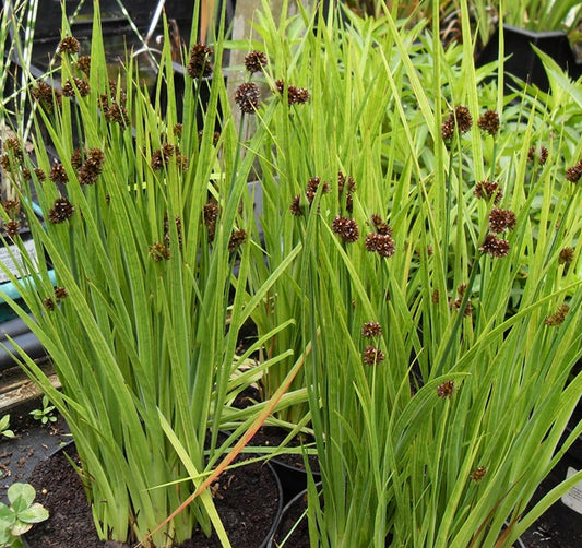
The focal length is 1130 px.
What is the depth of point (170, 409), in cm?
66.0
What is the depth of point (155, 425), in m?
0.632
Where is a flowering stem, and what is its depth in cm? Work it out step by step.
Position in the image: (459, 317)
Endpoints: (438, 376), (480, 252)
Size in the image = sqrt((480 - 438)^2 + (376 - 252)^2) = 131 px
Actual size: about 6.8 cm
Depth = focal length * actual size / size in the image = 1130 * 6.8 / 131 = 58.7 cm
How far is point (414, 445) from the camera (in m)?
0.594
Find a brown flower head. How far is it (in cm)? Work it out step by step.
Position in the image: (211, 217)
Endpoints: (211, 241), (212, 199)
Size in the image = sqrt((212 - 211)^2 + (241 - 199)^2) = 42 px
Actual size: about 2.4 cm
Depth = focal length * actual size / size in the image = 1130 * 2.4 / 42 = 64.6 cm
